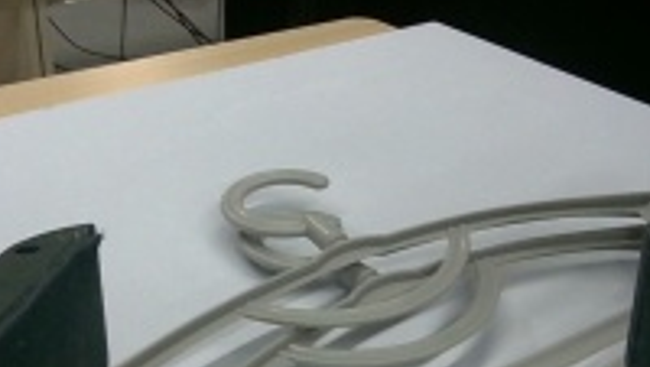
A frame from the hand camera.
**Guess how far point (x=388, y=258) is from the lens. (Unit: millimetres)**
Somewhere near 360mm.

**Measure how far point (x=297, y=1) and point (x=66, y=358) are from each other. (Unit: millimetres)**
About 1526mm.

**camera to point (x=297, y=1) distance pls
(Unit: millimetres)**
Roughly 1551mm from the viewpoint.

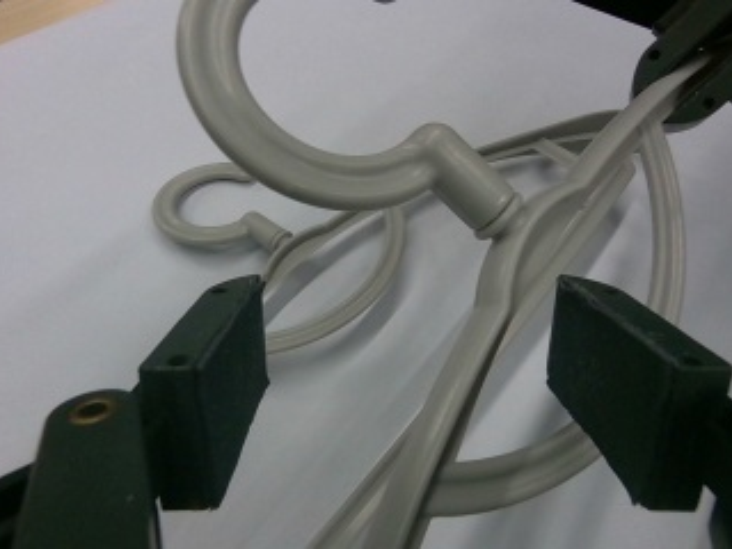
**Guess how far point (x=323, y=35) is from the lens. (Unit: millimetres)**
Somewhere near 364mm.

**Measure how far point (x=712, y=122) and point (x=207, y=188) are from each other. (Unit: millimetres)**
About 333mm.

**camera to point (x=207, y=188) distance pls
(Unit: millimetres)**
Roughly 270mm from the viewpoint.

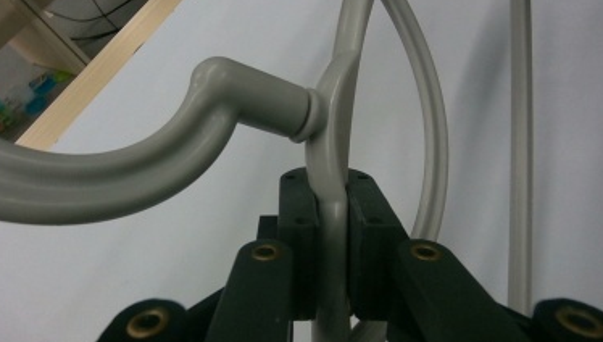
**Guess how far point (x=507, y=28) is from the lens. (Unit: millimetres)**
Somewhere near 272mm.

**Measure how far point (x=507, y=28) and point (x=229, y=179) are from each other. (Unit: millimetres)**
About 243mm.

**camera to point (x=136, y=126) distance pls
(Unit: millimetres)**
Roughly 320mm from the viewpoint.

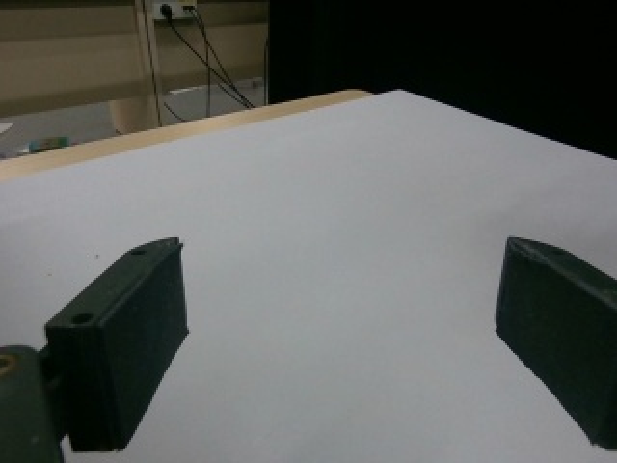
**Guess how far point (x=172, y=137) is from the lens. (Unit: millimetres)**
Somewhere near 521mm.

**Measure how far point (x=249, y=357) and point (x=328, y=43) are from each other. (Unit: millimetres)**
About 1346mm.

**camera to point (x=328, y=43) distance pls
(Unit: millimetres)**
Roughly 1379mm from the viewpoint.

